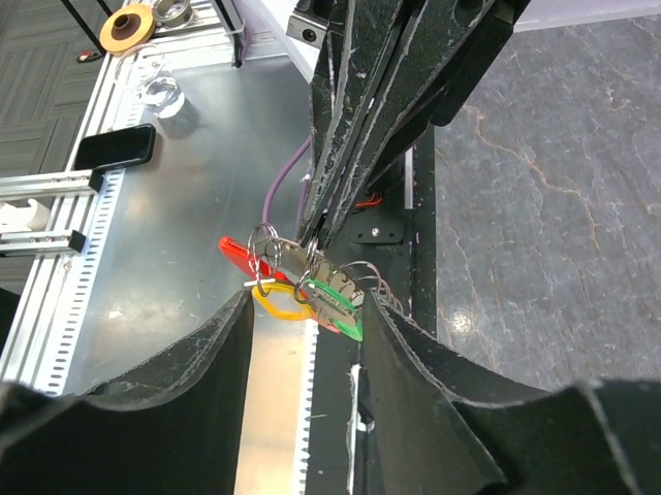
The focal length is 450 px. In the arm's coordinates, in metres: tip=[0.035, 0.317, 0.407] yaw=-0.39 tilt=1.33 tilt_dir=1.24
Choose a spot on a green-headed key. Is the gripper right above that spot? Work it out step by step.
Green-headed key: at (333, 292)
Spot straight below the gripper: (317, 314)
Error right in the picture: about 0.005 m
Error up in the picture: about 0.008 m
Picture right, in the arm's axes = (cos(yaw), sin(yaw)) = (cos(-0.39), sin(-0.39)) = (0.925, -0.380)
Picture up, in the arm's axes = (-sin(yaw), cos(yaw)) = (0.380, 0.925)
Move = error right * picture right + error up * picture up = 0.005 * (0.925, -0.380) + 0.008 * (0.380, 0.925) = (0.008, 0.006) m
Goal = tip + move = (0.035, 0.317) + (0.008, 0.006) = (0.043, 0.323) m
Distance to move = sqrt(0.008^2 + 0.006^2) = 0.010 m
Lined up (within 0.02 m)? 0.010 < 0.02, so yes
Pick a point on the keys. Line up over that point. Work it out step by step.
Keys: at (290, 253)
Spot straight below the gripper: (317, 314)
Error right in the picture: about -0.006 m
Error up in the picture: about 0.017 m
Picture right, in the arm's axes = (cos(yaw), sin(yaw)) = (cos(-0.39), sin(-0.39)) = (0.925, -0.380)
Picture up, in the arm's axes = (-sin(yaw), cos(yaw)) = (0.380, 0.925)
Move = error right * picture right + error up * picture up = -0.006 * (0.925, -0.380) + 0.017 * (0.380, 0.925) = (0.001, 0.018) m
Goal = tip + move = (0.035, 0.317) + (0.001, 0.018) = (0.036, 0.335) m
Distance to move = sqrt(0.001^2 + 0.018^2) = 0.018 m
Lined up to begin with (within 0.02 m)? 0.018 < 0.02, so yes
